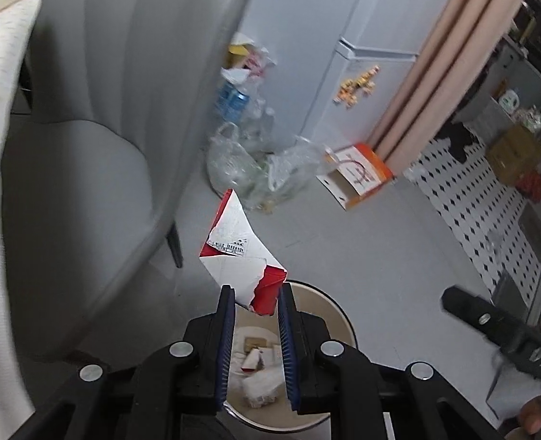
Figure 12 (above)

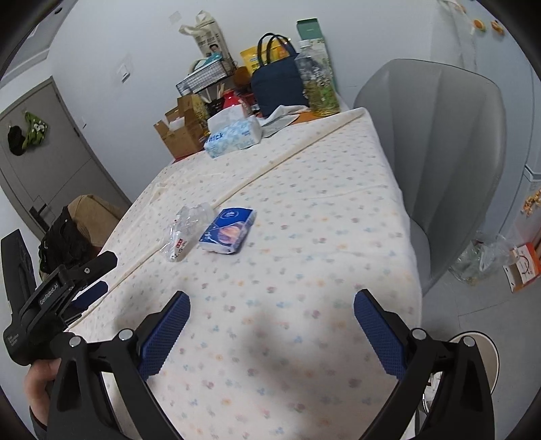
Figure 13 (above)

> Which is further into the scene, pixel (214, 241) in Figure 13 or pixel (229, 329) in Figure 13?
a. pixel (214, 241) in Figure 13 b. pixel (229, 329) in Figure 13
a
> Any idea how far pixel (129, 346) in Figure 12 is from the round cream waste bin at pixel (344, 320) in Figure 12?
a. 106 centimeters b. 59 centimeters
b
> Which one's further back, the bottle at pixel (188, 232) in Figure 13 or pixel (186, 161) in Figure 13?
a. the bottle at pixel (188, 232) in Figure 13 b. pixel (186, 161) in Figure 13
b
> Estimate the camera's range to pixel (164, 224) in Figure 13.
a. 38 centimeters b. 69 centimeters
a
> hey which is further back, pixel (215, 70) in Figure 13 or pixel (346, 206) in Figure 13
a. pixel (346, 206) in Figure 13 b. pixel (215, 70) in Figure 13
b
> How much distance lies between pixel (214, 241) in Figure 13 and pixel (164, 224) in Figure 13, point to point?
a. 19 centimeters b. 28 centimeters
a
